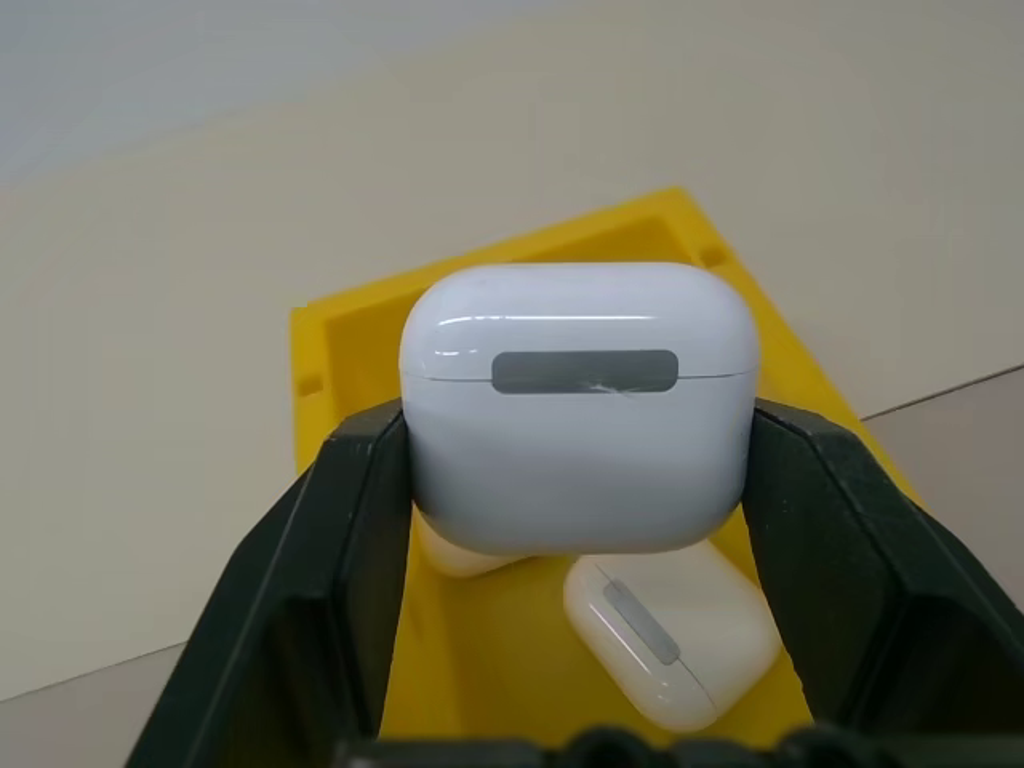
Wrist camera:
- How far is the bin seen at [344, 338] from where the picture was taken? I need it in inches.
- 7.2 inches
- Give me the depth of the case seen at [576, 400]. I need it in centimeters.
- 8.2 centimeters
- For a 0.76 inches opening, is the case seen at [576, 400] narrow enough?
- no
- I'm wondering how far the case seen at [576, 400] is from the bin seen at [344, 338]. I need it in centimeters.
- 11.8 centimeters
